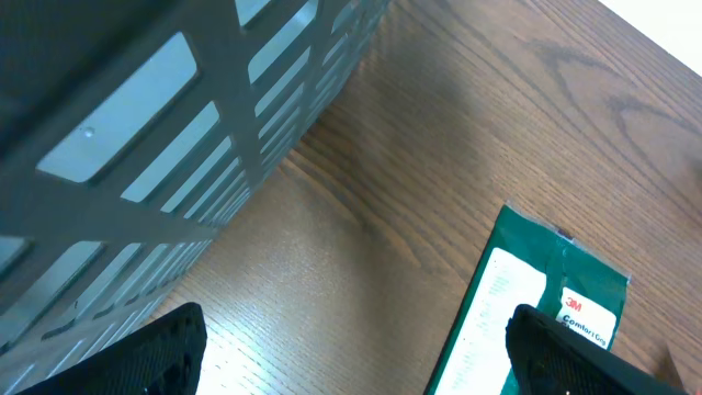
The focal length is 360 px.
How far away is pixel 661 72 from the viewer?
0.38 m

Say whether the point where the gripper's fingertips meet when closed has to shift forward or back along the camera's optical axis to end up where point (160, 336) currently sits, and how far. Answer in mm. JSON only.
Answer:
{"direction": "back", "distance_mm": 19}

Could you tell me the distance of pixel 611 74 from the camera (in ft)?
1.20

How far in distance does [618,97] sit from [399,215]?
0.27 metres

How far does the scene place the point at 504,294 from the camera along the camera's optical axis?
29.4cm

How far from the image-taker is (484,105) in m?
0.33

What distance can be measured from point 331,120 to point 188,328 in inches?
9.39

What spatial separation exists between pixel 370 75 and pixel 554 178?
0.20m

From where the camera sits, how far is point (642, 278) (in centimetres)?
32.8

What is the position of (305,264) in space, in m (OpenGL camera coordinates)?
(-0.038, -0.052, -0.280)

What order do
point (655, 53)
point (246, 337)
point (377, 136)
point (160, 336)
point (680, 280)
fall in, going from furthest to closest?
point (655, 53), point (680, 280), point (377, 136), point (246, 337), point (160, 336)

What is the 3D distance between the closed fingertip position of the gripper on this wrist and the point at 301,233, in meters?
0.19

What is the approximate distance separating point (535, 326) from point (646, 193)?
36.2 centimetres

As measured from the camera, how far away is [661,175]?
1.159 ft

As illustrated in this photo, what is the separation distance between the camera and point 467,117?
327mm

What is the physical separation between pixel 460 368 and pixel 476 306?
0.05 m

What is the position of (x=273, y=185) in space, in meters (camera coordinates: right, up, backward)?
(-0.064, 0.010, -0.287)

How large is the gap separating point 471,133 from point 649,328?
0.24 metres

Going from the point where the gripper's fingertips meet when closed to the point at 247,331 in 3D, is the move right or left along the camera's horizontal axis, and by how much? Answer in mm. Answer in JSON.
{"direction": "left", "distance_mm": 78}

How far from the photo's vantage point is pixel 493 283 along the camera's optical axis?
0.30 m

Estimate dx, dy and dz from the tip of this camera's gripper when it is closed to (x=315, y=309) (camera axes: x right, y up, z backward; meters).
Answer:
(-0.029, -0.052, -0.180)

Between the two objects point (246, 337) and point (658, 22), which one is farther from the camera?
point (658, 22)

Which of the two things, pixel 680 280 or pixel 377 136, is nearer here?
pixel 377 136

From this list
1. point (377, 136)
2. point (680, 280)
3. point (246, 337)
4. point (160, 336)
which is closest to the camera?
point (160, 336)

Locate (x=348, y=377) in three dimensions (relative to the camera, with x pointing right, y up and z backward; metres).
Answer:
(-0.004, -0.137, -0.270)

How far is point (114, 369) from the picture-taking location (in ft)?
0.21
